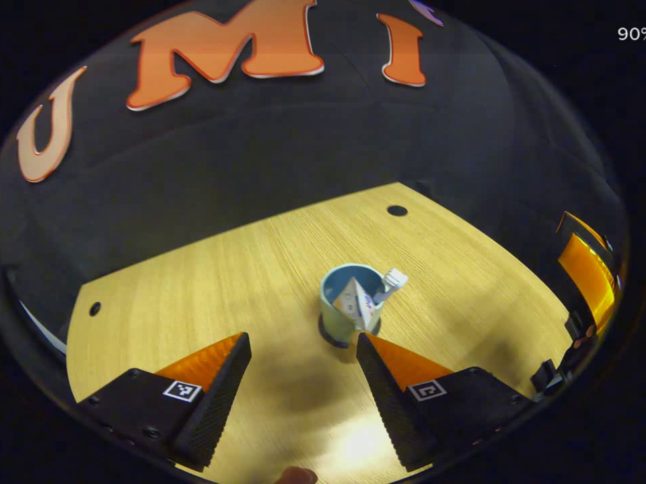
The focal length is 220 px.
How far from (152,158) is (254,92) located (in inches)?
8.23

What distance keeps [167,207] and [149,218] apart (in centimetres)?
4.9

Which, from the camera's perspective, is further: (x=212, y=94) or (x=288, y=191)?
(x=288, y=191)

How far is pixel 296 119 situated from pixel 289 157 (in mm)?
85

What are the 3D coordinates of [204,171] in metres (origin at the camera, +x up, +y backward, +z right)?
(0.141, -0.313, -0.202)

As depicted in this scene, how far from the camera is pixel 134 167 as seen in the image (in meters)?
0.231

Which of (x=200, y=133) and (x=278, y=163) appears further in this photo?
(x=278, y=163)

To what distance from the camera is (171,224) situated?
342mm

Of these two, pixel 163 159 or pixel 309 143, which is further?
pixel 309 143

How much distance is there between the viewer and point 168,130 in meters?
0.228

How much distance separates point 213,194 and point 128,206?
173 millimetres

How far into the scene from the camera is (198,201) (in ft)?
1.129

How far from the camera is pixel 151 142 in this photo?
22.3 cm

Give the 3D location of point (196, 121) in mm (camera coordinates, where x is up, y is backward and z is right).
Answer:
(221, -245, -193)

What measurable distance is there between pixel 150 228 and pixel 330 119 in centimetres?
42.6

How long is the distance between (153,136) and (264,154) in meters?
0.204

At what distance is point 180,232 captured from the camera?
364 mm

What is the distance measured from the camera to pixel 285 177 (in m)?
0.402

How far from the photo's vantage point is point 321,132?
1.212 ft

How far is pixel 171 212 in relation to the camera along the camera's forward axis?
32.7 centimetres

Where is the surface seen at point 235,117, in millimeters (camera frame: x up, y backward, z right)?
(234, -276, -136)
